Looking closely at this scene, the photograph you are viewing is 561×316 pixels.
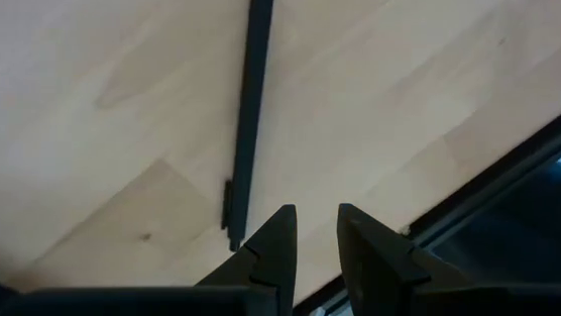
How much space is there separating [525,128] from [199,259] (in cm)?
22.5

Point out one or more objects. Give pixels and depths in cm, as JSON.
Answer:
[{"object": "pen", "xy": [247, 111], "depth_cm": 16.1}]

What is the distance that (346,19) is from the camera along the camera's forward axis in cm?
15.6

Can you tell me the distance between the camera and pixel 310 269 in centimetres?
22.0

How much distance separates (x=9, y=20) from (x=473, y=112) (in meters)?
0.233

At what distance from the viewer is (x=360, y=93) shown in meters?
0.174

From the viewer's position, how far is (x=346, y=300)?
23.4 cm

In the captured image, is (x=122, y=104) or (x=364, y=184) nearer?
(x=122, y=104)

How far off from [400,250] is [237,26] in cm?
11.9

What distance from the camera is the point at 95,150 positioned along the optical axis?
15.6cm

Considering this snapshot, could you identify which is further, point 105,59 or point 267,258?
point 105,59

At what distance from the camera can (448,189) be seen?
21.8 cm

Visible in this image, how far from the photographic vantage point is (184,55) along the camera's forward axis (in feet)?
0.482

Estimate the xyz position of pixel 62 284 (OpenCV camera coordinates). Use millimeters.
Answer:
(-123, 71, 182)

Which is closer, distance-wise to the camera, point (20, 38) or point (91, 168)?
point (20, 38)

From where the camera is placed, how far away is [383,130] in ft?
0.613

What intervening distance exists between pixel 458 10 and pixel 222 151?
0.463 ft

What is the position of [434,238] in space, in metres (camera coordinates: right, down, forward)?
(0.110, 0.058, 0.229)
